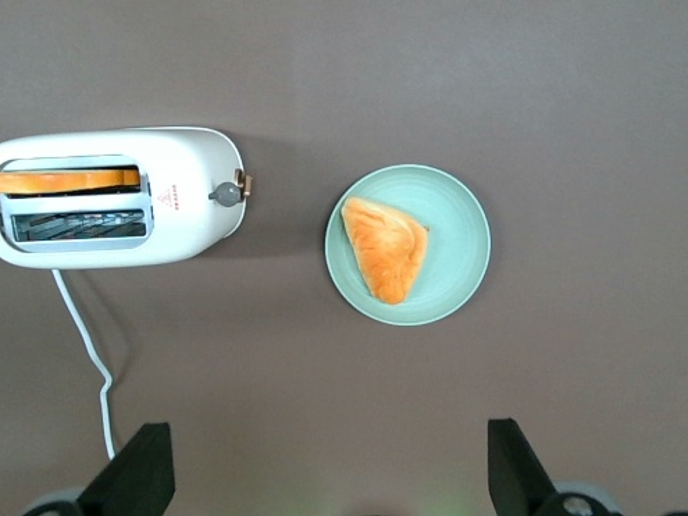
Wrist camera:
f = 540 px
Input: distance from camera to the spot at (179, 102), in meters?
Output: In this image, the depth of the spot at (179, 102) is roughly 0.641 m.
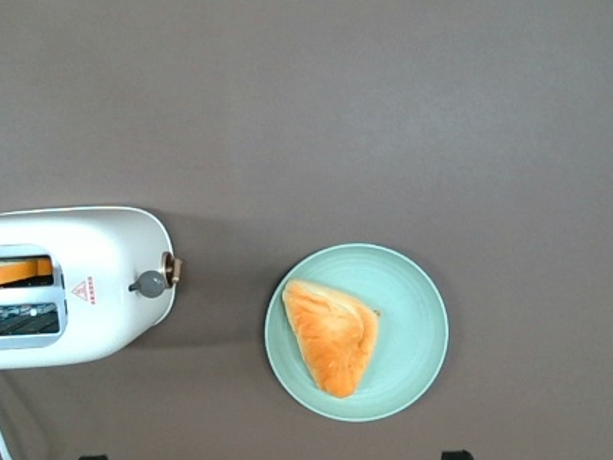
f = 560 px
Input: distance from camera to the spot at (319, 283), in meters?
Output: In this image, the depth of the spot at (319, 283) is roughly 0.610 m.
